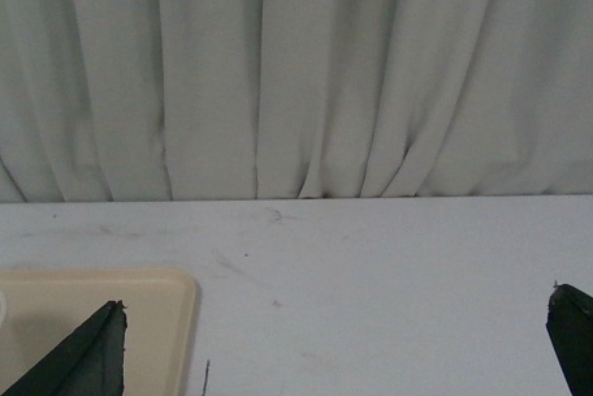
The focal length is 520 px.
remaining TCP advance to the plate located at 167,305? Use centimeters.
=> approx. 28.5 cm
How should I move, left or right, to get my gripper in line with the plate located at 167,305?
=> left
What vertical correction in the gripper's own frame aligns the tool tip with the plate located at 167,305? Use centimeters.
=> 26.6 cm down
